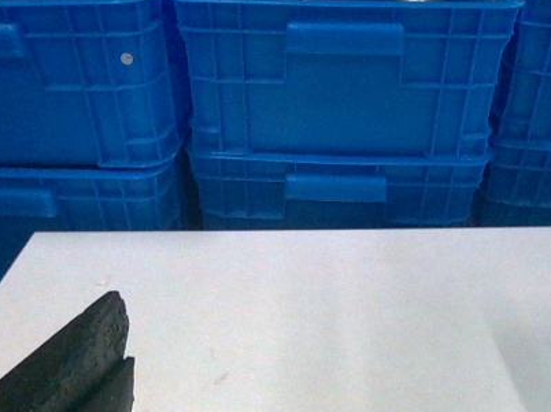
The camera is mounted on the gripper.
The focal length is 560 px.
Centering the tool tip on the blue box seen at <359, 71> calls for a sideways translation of 0.040 m to the right.
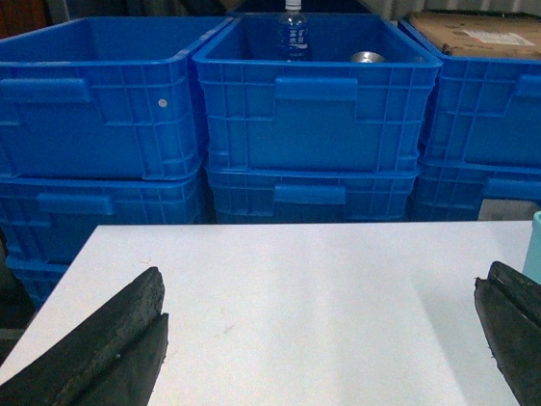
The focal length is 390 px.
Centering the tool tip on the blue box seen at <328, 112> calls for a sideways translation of 0.042 m to the right.
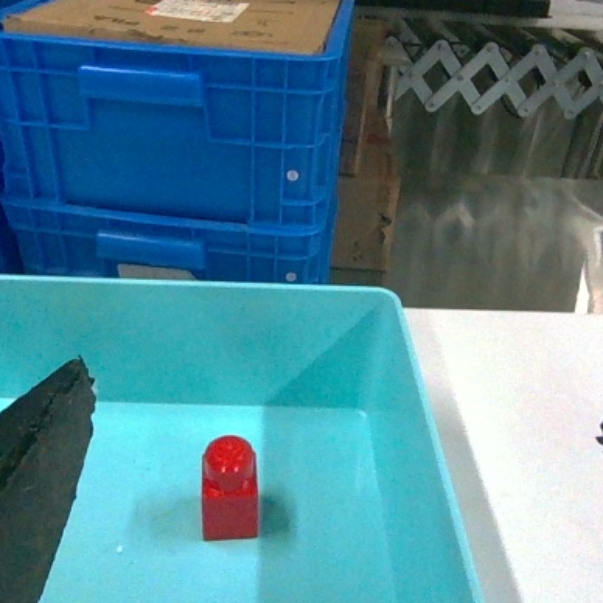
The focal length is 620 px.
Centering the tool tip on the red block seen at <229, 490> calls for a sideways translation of 0.046 m to the left.
